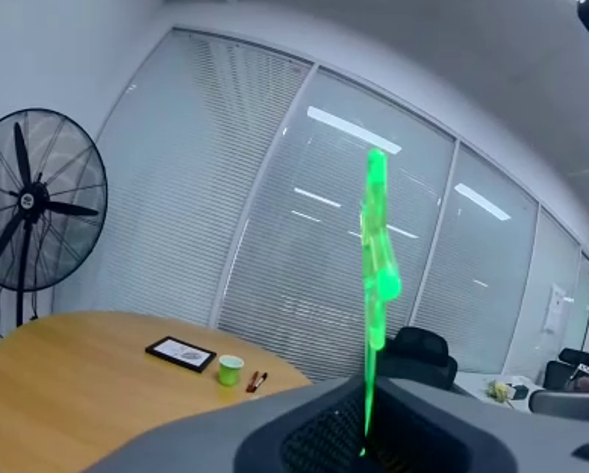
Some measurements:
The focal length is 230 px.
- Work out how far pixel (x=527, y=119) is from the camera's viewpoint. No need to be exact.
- about 135 centimetres
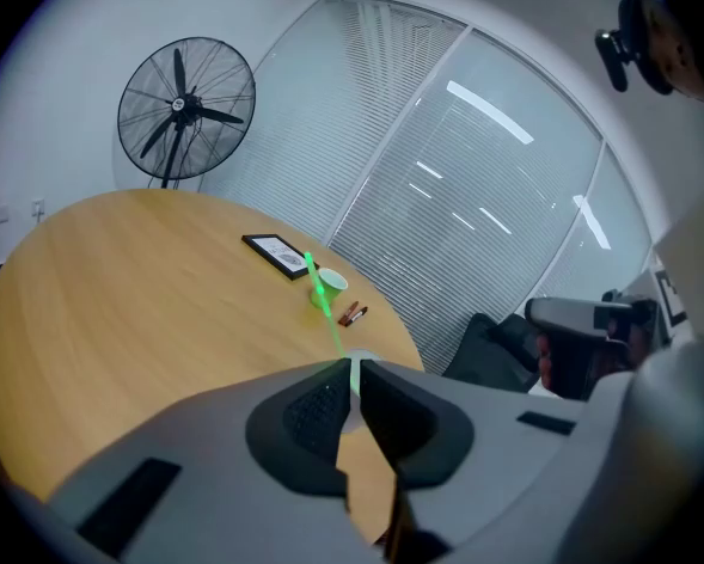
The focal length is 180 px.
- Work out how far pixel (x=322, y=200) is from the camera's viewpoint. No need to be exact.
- about 87 centimetres
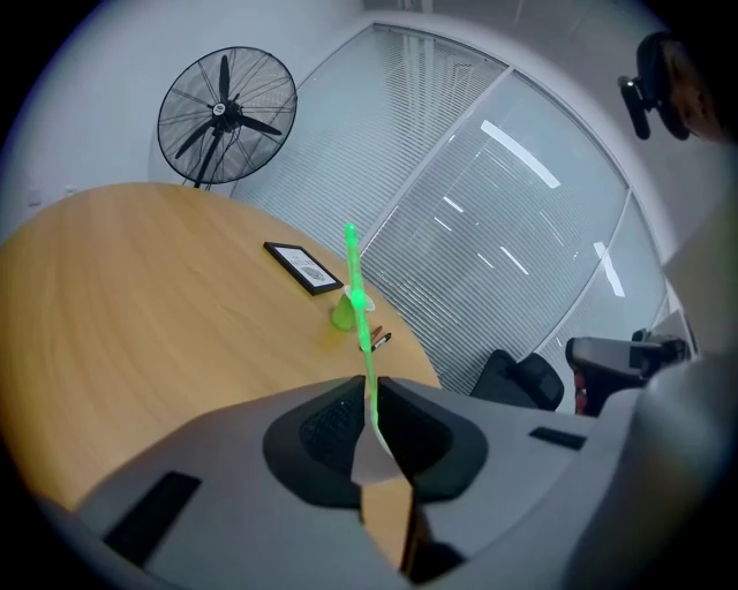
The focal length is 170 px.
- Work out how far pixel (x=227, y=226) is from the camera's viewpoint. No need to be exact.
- about 36 centimetres
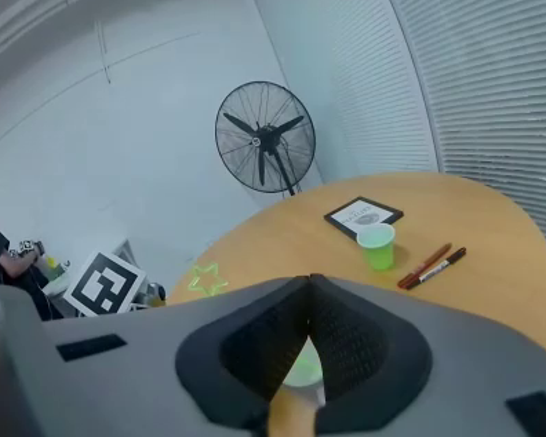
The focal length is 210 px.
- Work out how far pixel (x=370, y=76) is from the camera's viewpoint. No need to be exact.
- about 71 centimetres
